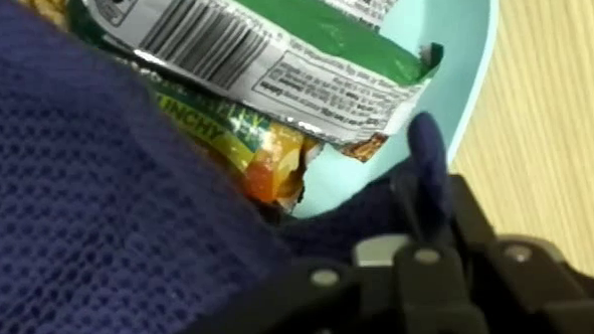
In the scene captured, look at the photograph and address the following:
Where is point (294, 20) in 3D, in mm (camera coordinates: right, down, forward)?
(-1, -45, 226)

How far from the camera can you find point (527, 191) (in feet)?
1.16

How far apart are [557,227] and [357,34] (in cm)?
18.4

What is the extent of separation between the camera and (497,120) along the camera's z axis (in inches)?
13.03

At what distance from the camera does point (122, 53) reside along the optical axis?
222mm

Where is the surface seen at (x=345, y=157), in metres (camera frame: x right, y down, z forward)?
(0.020, -0.004, 0.308)

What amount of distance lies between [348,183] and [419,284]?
0.20 metres

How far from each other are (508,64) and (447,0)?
5.4 cm

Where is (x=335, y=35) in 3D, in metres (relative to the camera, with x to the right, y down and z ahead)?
(0.012, -0.042, 0.235)

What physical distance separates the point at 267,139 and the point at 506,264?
5.73 inches

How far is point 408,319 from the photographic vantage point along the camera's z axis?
0.10 m

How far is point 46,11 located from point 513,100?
204mm

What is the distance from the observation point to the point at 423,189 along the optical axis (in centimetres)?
15.3

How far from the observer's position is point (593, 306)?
0.10 meters

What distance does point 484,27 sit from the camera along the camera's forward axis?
276 millimetres

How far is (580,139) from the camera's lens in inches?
13.88

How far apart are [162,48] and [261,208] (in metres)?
0.08

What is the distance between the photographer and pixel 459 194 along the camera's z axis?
151 millimetres
